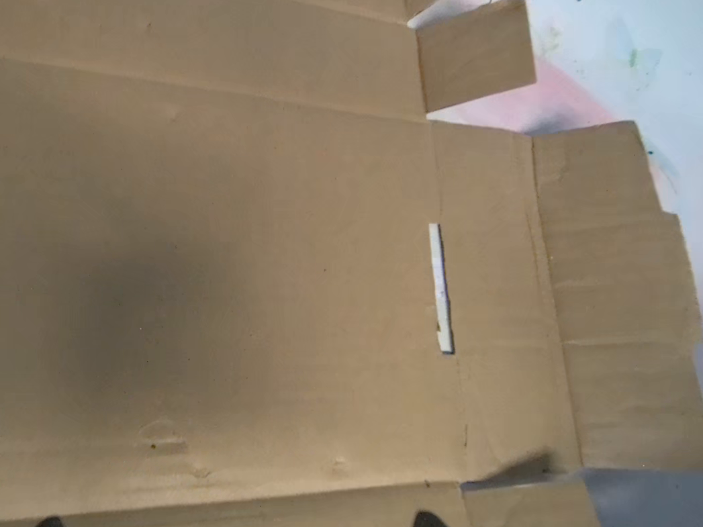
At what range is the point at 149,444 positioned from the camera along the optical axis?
0.491 feet

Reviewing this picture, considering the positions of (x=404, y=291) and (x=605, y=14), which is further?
(x=605, y=14)

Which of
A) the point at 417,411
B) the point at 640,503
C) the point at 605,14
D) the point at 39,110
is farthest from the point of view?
the point at 605,14

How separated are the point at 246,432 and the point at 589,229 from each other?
20.0 centimetres

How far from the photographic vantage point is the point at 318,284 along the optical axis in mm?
198

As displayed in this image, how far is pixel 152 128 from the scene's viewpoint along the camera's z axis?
0.17 meters

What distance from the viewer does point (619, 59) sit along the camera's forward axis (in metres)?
0.34

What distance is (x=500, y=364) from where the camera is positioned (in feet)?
0.78

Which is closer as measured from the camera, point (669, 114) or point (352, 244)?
point (352, 244)

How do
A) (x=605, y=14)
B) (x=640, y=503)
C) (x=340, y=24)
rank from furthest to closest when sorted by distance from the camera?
(x=605, y=14), (x=640, y=503), (x=340, y=24)

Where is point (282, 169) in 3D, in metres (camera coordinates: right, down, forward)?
(-0.033, -0.038, 0.201)

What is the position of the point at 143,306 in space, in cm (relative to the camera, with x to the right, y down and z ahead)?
(-7.9, 1.6, 15.8)

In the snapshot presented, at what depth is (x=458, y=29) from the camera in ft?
0.83

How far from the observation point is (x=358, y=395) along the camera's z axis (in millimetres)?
196

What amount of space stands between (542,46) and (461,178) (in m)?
0.11

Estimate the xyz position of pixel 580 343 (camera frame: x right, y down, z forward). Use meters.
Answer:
(0.107, 0.038, 0.260)

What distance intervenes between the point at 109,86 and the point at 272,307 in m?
0.11

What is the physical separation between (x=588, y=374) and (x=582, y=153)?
10.7 cm

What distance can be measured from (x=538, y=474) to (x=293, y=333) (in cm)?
13.2

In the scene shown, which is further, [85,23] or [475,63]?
[475,63]

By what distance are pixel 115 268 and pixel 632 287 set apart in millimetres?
242

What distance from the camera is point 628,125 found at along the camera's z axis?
0.28 meters

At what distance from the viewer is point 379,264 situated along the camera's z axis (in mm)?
215
